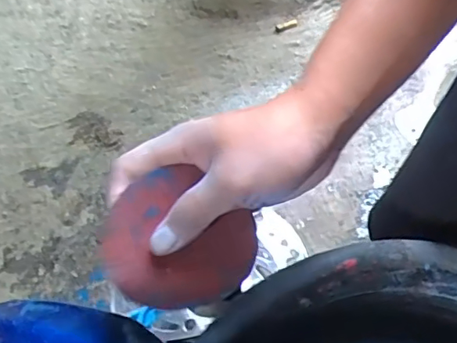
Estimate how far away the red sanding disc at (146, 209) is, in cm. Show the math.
Edge pixels: (101, 239), (257, 239)
Physical size ~ 9.4 cm
Apparent size = 257 - 101 = 156 px
Focal length ~ 520 px
Depth = focal length * physical size / apparent size = 520 * 9.4 / 156 = 31.3 cm
